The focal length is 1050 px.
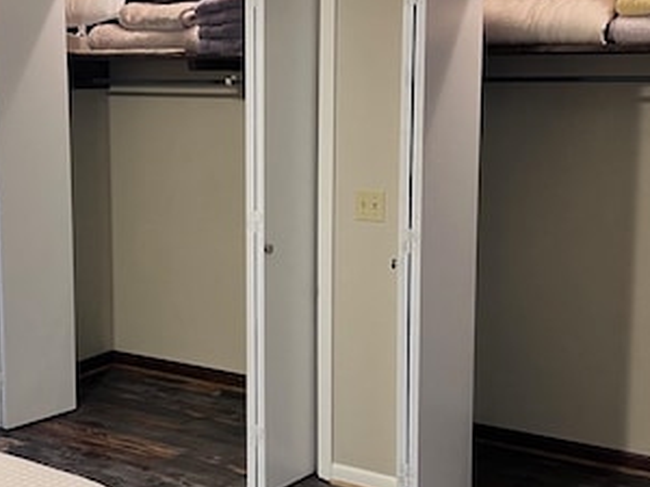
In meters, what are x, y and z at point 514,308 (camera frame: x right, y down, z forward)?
(0.76, 0.26, 4.38)

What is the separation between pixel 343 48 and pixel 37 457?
2002 mm

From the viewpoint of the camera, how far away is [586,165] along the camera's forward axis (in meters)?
4.17

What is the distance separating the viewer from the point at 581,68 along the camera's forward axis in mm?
4154

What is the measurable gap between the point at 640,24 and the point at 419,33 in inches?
37.9

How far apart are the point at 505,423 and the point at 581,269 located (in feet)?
2.37

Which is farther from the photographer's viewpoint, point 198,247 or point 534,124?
point 198,247

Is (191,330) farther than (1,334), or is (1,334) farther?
(191,330)

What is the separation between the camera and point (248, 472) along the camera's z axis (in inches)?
154

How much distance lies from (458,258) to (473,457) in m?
1.01

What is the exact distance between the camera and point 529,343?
14.3ft

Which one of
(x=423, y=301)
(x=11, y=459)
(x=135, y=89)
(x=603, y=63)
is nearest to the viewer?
(x=11, y=459)

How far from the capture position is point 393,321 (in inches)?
150

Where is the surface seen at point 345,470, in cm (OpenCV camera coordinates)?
(7, 85, 397)

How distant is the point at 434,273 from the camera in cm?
346

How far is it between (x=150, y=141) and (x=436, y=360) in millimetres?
2254

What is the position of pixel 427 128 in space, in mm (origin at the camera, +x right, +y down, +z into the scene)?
(318, -360, 3337)

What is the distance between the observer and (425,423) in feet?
11.4

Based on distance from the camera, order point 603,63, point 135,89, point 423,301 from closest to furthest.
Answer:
point 423,301 → point 603,63 → point 135,89

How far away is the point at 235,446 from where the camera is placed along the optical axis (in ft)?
14.2

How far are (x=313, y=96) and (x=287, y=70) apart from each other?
18cm

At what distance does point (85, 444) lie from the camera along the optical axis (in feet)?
14.1
